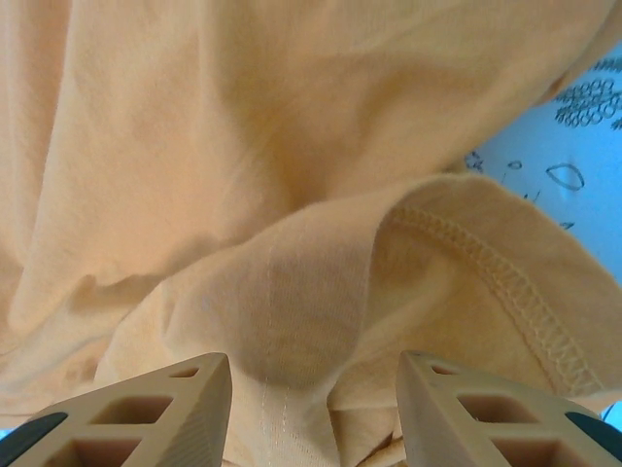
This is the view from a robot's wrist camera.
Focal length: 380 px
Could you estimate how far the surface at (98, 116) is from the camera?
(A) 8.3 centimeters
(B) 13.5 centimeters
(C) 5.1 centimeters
(B)
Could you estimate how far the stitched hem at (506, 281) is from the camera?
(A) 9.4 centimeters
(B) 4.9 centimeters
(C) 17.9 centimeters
(A)
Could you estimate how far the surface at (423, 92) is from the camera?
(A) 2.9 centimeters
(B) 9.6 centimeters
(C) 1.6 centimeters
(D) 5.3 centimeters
(B)
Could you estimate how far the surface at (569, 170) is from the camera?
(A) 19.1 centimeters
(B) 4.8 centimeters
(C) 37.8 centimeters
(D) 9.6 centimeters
(D)
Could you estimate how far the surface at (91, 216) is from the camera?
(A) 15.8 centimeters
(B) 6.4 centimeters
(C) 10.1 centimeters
(A)
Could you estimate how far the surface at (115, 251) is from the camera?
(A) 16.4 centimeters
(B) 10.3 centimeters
(A)
